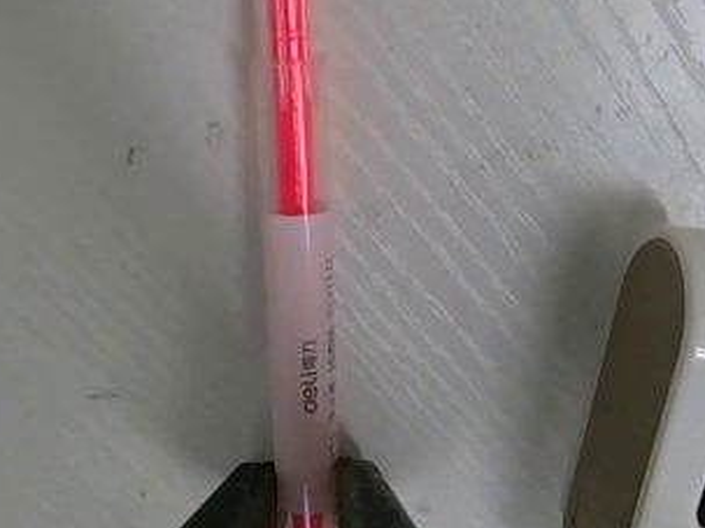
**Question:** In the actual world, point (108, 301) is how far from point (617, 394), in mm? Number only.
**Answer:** 76

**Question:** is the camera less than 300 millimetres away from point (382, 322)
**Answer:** Yes

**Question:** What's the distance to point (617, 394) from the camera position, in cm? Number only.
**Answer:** 13.1

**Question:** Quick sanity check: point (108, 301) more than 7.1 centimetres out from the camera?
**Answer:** Yes

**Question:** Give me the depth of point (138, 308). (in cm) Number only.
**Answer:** 13.7

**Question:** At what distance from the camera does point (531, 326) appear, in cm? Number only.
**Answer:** 13.8

